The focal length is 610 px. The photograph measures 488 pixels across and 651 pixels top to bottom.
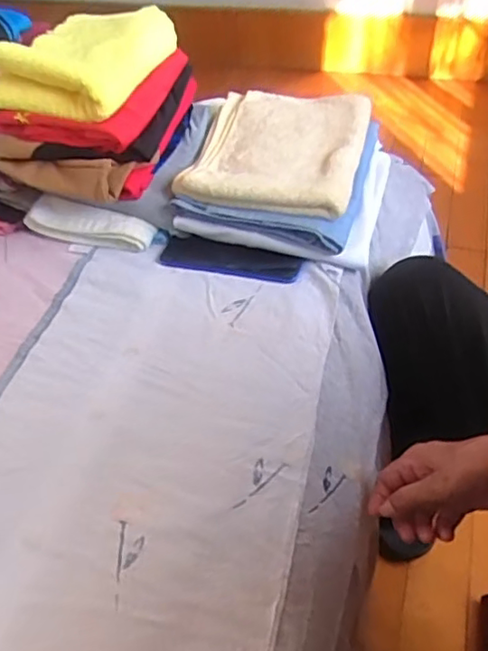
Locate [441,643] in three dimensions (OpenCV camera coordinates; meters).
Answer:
(0.282, 0.454, 0.869)

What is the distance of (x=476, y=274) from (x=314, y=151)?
31.39 inches

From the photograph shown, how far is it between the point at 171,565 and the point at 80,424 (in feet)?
0.531

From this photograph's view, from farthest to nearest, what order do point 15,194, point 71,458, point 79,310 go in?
point 15,194, point 79,310, point 71,458

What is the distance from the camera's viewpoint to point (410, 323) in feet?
2.209

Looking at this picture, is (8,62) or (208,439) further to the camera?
(8,62)

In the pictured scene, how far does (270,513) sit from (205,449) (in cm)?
7.7

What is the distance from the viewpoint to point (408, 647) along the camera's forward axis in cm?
86.9

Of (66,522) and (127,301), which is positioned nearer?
(66,522)

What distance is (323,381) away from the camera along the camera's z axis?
0.593m

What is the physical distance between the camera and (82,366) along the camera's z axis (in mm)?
603

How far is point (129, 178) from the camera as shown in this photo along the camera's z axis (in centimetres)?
69.2

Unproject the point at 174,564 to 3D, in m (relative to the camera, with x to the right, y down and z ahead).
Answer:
(-0.052, 0.180, 0.459)

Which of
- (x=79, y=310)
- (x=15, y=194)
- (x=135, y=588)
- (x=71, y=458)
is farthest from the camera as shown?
(x=15, y=194)

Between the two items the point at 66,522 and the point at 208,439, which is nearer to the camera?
the point at 66,522

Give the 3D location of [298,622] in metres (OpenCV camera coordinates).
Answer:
(0.042, 0.227, 0.464)

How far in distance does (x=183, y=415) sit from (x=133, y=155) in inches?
12.45

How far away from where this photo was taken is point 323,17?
6.792 ft

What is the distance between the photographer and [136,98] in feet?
2.311

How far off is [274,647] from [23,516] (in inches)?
8.71

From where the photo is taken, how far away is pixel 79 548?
18.49 inches

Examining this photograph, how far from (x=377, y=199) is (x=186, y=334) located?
310 mm

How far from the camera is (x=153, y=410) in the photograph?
55.9 cm
